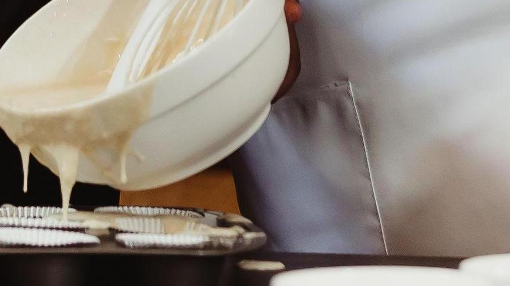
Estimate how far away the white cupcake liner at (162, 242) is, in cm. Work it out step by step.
Opposite edges: (114, 240), (220, 241)
True size ≈ 6.6 cm
Apparent size = sqrt((220 - 114)^2 + (241 - 240)^2) = 106 px
Focal length ≈ 3980 px
Depth = focal length * true size / apparent size = 3980 * 6.6 / 106 = 247.8 cm
